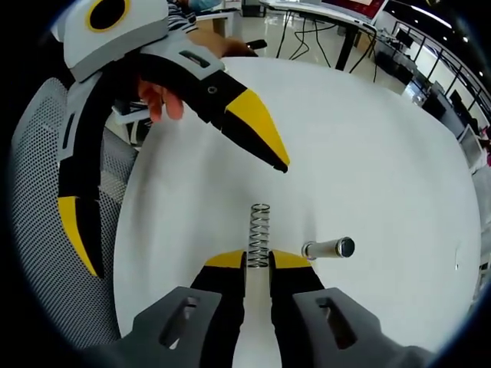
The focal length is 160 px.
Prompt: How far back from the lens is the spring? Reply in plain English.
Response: Looking through the camera, the spring is about 4.7in away.

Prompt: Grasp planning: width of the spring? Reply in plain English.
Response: The spring is approximately 0.6in in width.

